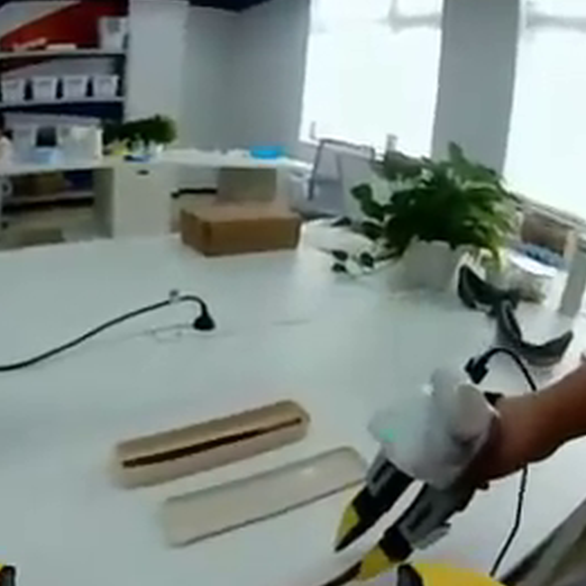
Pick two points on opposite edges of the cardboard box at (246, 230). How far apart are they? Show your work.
True size ~ 32.4 cm
Opposite edges: (180, 230), (299, 230)
Size in the image = 299 - 180 = 119 px
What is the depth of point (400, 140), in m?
3.279
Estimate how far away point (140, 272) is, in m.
1.033
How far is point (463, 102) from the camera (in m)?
2.563
